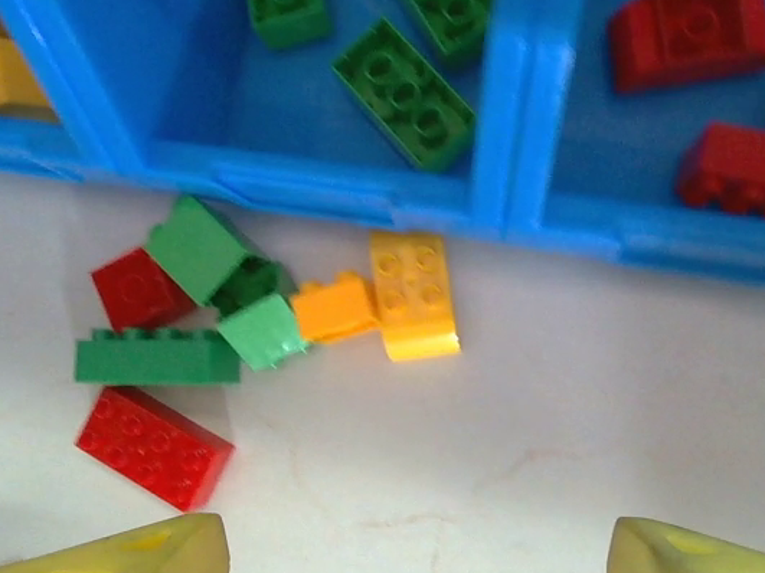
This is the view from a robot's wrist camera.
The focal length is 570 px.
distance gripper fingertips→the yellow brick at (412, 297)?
15.4 centimetres

